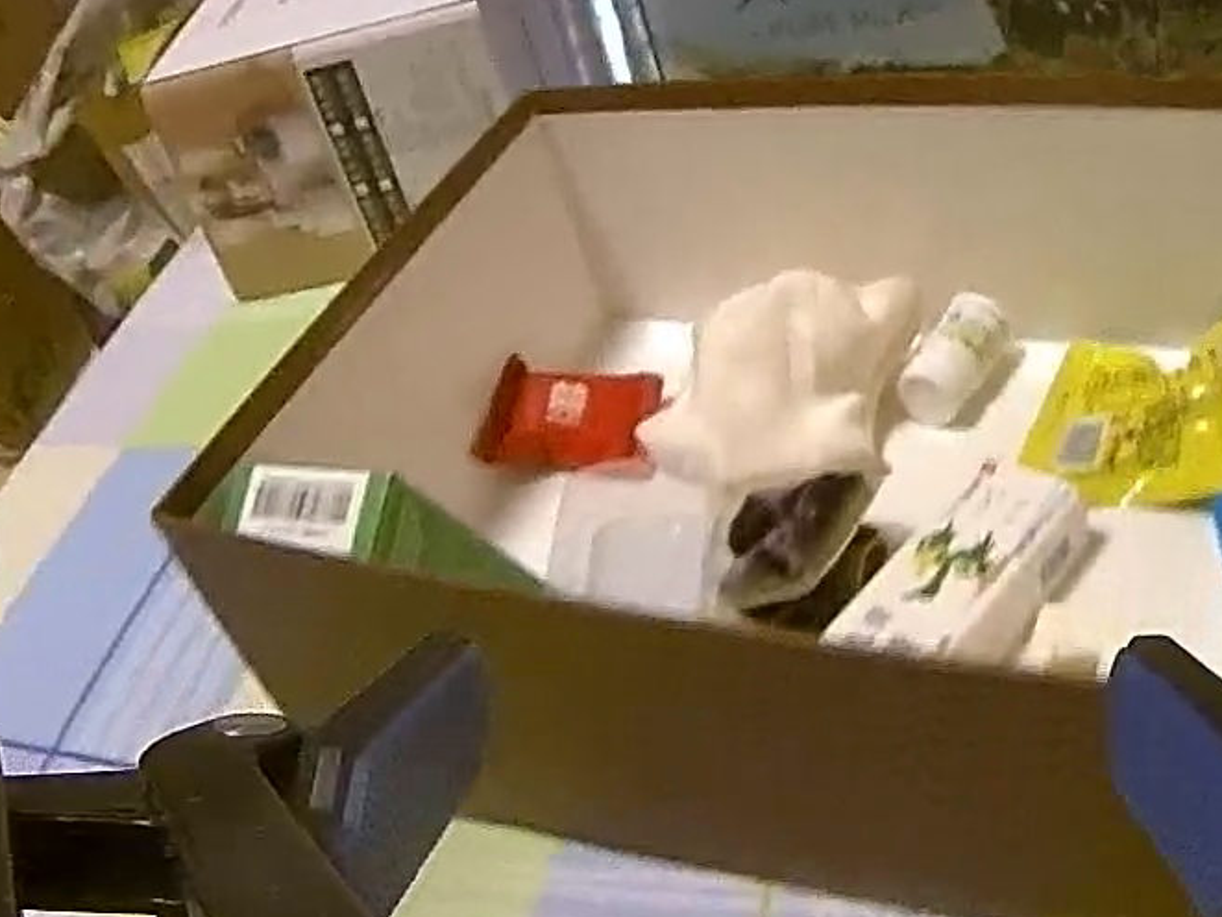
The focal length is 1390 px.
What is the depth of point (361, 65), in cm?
60.0
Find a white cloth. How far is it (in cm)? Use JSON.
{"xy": [792, 392], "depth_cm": 48.9}
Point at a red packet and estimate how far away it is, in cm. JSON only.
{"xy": [562, 416], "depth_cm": 51.8}
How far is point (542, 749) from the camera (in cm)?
35.8
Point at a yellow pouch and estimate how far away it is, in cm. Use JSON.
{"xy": [1182, 427], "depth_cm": 45.4}
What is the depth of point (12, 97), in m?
1.233
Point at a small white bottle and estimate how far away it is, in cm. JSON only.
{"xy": [960, 355], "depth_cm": 49.8}
